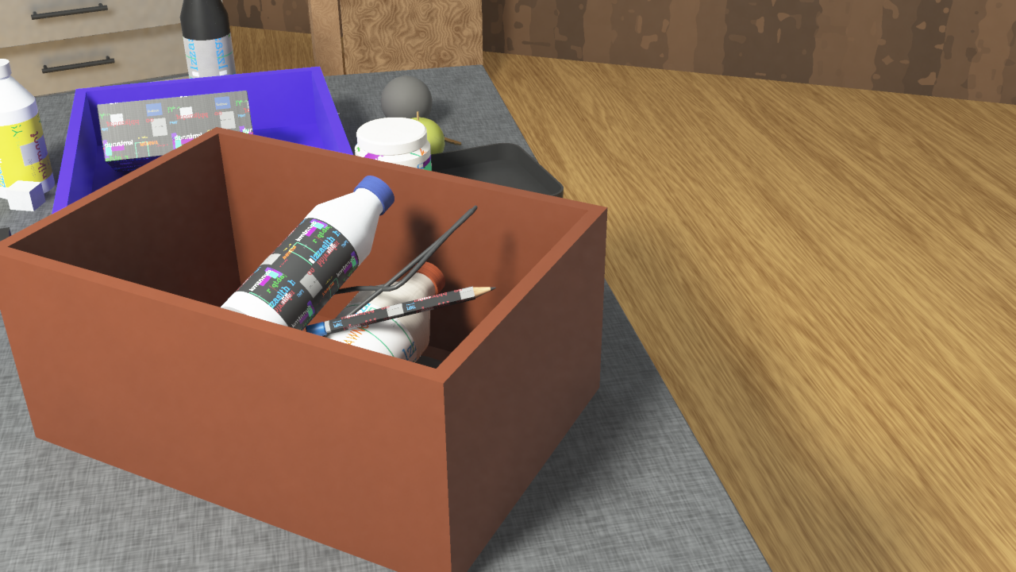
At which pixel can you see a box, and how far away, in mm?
(166, 125), 1239 mm

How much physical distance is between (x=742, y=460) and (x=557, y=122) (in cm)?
170.6

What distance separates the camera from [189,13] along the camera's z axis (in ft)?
4.526

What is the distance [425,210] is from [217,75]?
62.3cm

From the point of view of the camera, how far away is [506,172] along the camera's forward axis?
130.8cm

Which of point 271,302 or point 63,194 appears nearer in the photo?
point 271,302

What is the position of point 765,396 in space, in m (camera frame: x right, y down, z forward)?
(0.523, 0.223, 2.233)

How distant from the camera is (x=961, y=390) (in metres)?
2.246

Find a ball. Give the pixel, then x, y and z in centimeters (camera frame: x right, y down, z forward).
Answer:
(406, 98), at (-12.9, -23.8, 139.4)

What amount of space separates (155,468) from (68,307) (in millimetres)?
138

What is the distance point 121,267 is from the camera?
910mm

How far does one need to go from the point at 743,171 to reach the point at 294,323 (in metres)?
2.567

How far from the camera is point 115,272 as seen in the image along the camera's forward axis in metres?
0.904

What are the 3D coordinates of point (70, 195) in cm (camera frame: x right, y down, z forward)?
(-43.9, -9.0, 110.4)

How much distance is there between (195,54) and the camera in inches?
55.18

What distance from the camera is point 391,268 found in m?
0.964

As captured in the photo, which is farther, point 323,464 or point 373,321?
point 373,321

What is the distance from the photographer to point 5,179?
49.09 inches

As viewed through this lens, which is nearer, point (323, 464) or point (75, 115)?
point (323, 464)
